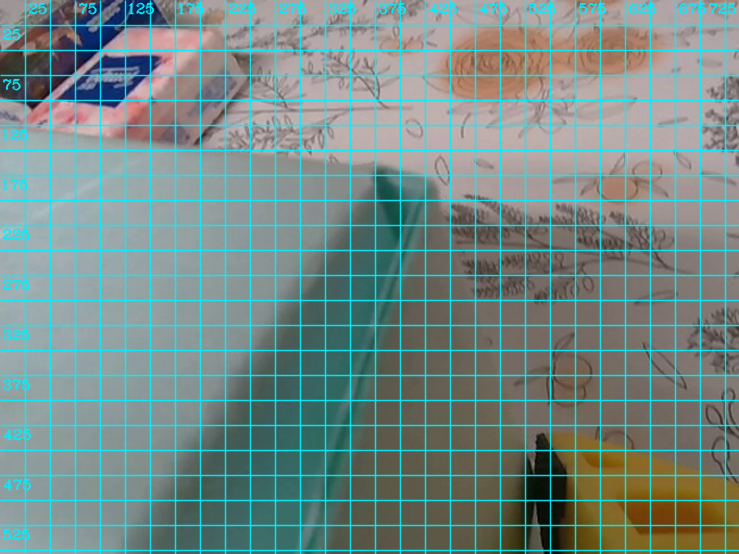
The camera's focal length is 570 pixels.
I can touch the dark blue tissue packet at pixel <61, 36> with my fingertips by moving 16.1 cm to the left, 5.2 cm up and 17.9 cm forward.
